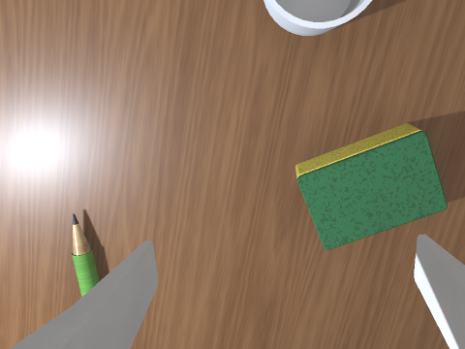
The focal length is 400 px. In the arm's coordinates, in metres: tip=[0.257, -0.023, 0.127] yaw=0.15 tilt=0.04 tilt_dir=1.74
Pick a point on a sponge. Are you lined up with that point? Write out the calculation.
Sponge: pixel (371, 185)
Going straight down, the gripper lands at: (281, 148)
Error right in the image ≈ 0.061 m
Error up in the image ≈ -0.019 m
Image right, in the arm's axes = (cos(yaw), sin(yaw)) = (cos(0.15), sin(0.15)) = (0.989, 0.149)
Image up, in the arm's axes = (-sin(yaw), cos(yaw)) = (-0.149, 0.989)
Move = error right × image right + error up × image up = 0.061 × (0.989, 0.149) + (-0.019) × (-0.149, 0.989) = (0.063, -0.010) m
Goal = tip + move = (0.257, -0.023) + (0.063, -0.010) = (0.320, -0.033) m
Distance to move = √(0.063² + (-0.010)²) = 0.064 m
Lined up (within 0.02 m)? 0.064 ≥ 0.02, so no
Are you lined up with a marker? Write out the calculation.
Marker: pixel (83, 259)
Going straight down, the gripper lands at: (281, 148)
Error right in the image ≈ -0.161 m
Error up in the image ≈ -0.083 m
Image right, in the arm's axes = (cos(yaw), sin(yaw)) = (cos(0.15), sin(0.15)) = (0.989, 0.149)
Image up, in the arm's axes = (-sin(yaw), cos(yaw)) = (-0.149, 0.989)
Move = error right × image right + error up × image up = -0.161 × (0.989, 0.149) + (-0.083) × (-0.149, 0.989) = (-0.147, -0.106) m
Goal = tip + move = (0.257, -0.023) + (-0.147, -0.106) = (0.110, -0.129) m
Distance to move = √((-0.147)² + (-0.106)²) = 0.181 m
Lined up (within 0.02 m)? 0.181 ≥ 0.02, so no
